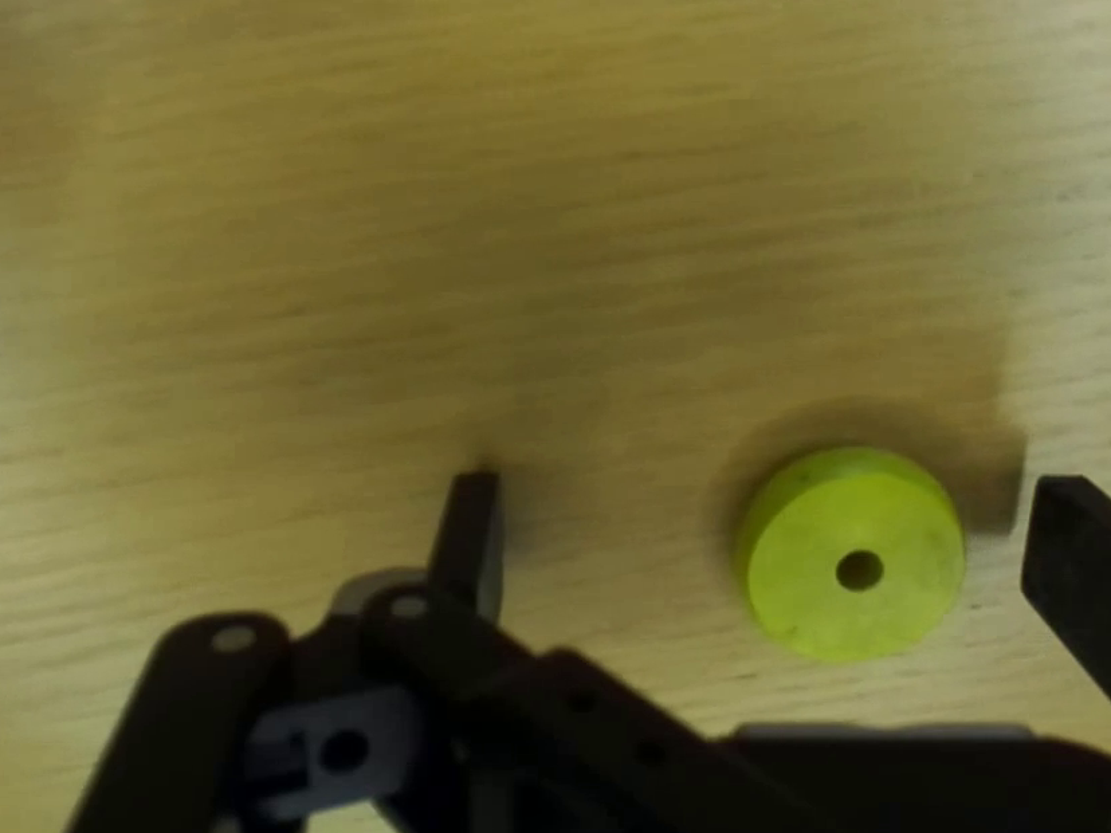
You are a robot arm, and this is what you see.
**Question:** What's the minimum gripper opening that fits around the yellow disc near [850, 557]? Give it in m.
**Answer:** 0.037

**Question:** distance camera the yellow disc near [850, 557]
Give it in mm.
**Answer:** 165

